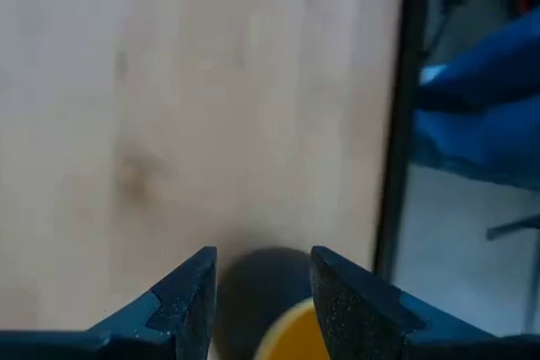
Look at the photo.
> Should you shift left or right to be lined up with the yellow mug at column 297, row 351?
The yellow mug at column 297, row 351? right.
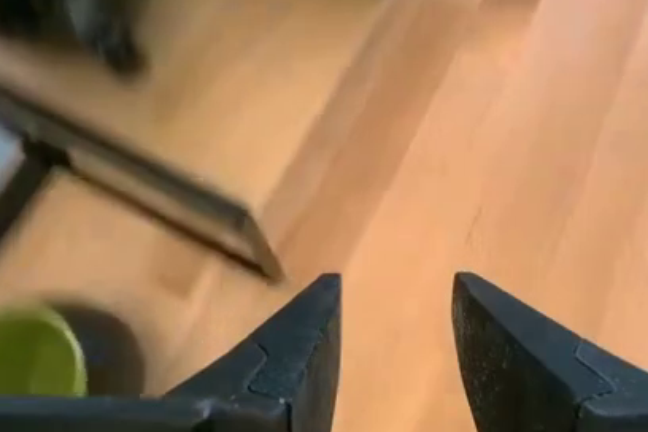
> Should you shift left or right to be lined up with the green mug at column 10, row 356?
The green mug at column 10, row 356? left.
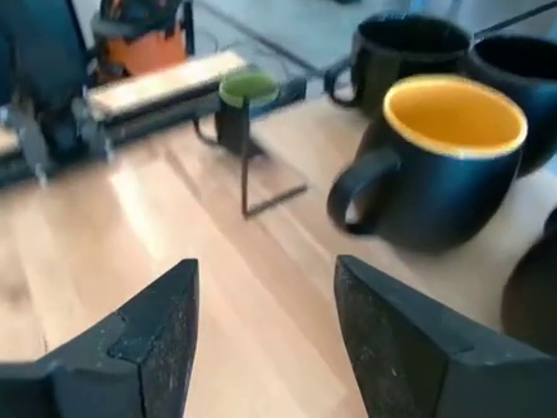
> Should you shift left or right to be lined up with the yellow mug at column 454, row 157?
The yellow mug at column 454, row 157? right.
